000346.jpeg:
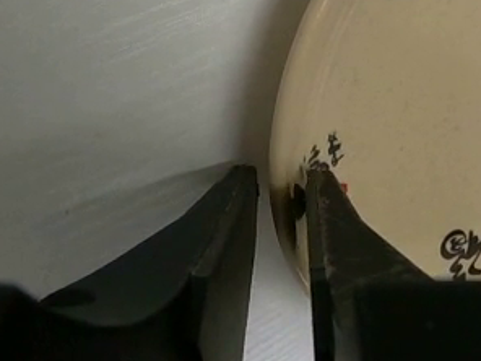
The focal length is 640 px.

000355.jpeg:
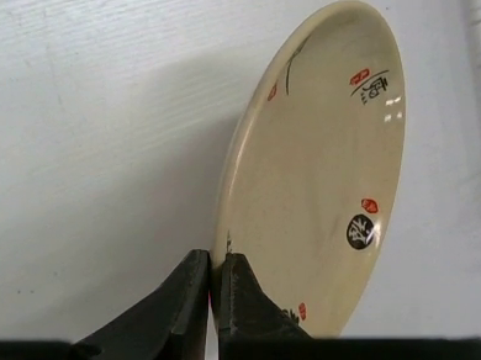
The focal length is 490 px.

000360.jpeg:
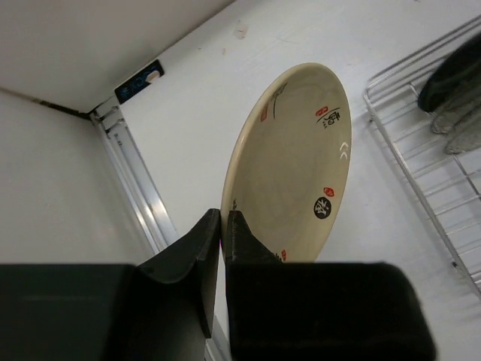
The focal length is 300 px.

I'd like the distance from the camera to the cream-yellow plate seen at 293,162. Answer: Roughly 19.5 cm.
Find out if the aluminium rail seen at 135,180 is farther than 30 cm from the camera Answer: Yes.
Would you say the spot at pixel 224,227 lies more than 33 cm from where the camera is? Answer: No.
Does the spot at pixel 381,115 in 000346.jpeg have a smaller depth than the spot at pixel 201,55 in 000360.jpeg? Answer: Yes.
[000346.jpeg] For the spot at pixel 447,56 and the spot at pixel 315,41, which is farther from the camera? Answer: The spot at pixel 447,56.
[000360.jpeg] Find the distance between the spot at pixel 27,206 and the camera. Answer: Roughly 39.0 cm.
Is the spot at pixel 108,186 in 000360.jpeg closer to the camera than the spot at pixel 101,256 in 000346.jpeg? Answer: No.
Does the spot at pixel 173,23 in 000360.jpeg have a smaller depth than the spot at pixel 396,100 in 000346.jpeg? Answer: No.
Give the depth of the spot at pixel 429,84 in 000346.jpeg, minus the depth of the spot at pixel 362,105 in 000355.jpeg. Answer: -5.5 cm.
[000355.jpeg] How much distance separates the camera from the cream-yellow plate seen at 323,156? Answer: Roughly 20.2 cm.
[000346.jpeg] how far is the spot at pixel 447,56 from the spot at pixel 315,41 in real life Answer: Roughly 4.4 cm.
